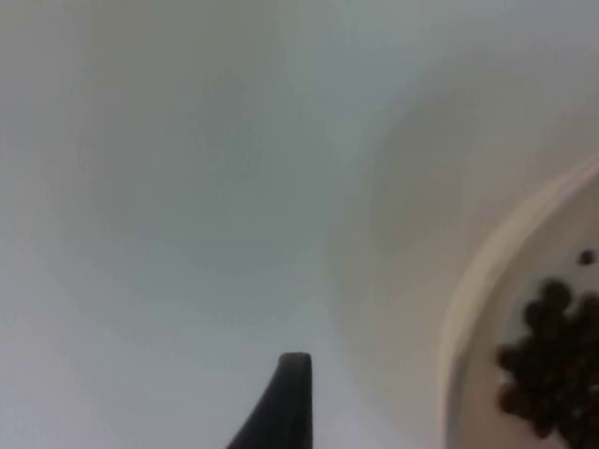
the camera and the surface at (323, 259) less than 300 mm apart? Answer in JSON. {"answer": true}
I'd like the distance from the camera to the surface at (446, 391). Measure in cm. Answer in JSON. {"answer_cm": 19.7}
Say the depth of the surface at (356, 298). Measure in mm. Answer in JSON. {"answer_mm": 192}
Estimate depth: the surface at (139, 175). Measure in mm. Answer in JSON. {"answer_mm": 181}
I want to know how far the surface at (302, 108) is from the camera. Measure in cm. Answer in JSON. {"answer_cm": 18.2}
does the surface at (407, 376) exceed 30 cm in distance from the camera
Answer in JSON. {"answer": false}
